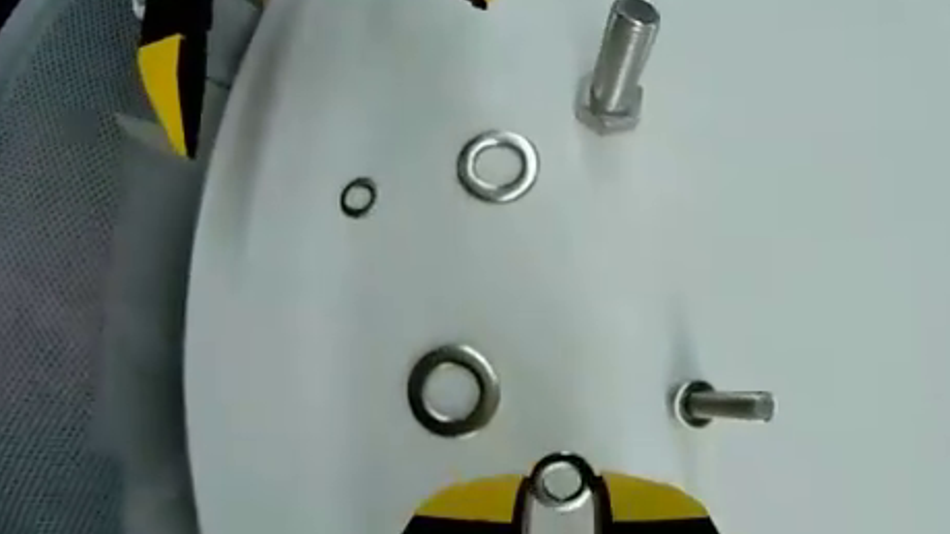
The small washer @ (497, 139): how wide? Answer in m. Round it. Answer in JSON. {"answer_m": 0.03}
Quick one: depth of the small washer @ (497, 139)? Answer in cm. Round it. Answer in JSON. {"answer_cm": 19}
